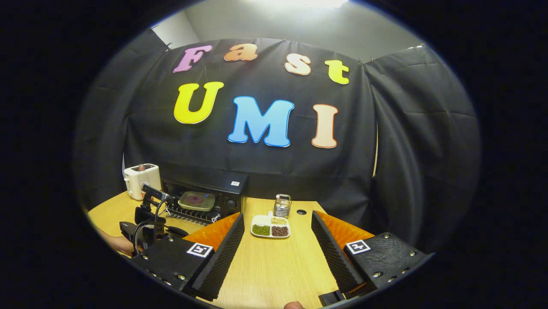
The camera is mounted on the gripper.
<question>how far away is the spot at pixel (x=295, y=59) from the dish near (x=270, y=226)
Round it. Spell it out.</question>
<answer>Forty-two inches.</answer>
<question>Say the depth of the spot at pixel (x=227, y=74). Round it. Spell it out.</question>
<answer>Twenty-six inches.</answer>
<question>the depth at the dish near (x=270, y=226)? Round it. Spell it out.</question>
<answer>Nineteen inches.</answer>
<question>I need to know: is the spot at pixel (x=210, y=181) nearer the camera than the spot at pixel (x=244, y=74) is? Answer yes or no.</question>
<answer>Yes.</answer>
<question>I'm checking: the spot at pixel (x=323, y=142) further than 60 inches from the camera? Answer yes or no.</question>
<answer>No.</answer>
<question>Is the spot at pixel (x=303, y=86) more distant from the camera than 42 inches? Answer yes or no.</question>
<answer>No.</answer>
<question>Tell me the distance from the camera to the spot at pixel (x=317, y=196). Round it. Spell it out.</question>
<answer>Thirty-one inches.</answer>
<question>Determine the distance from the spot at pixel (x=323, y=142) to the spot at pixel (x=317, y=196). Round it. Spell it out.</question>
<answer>Fifteen inches.</answer>
